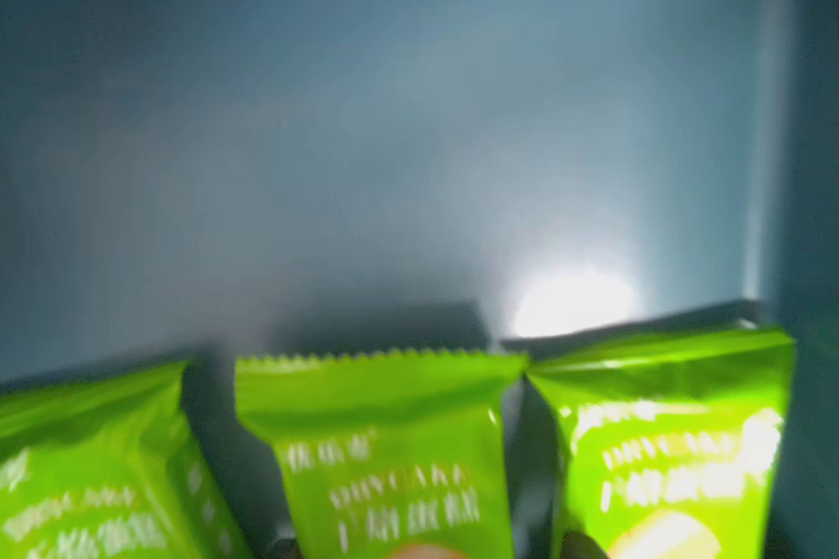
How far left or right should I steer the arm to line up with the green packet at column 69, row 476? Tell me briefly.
Roughly 5.8 cm left.

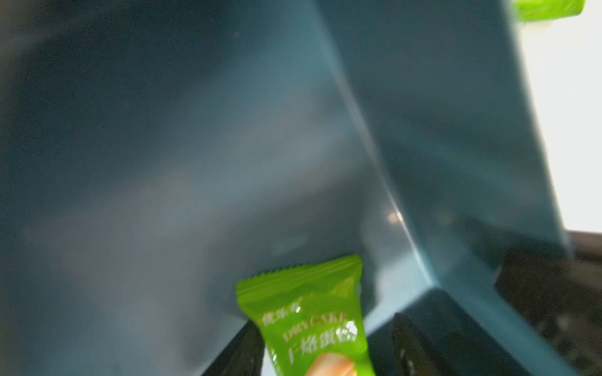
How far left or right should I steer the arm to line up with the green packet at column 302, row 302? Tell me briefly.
Roughly 0.3 cm left.

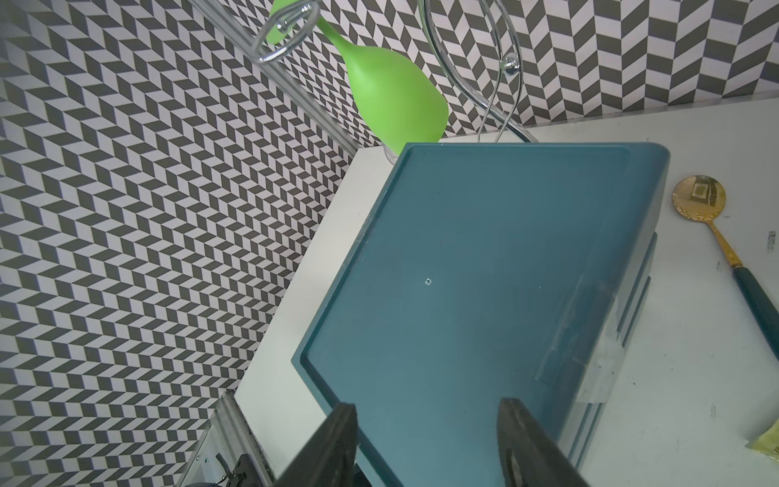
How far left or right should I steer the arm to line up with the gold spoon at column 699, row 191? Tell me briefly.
Roughly 31.7 cm right.

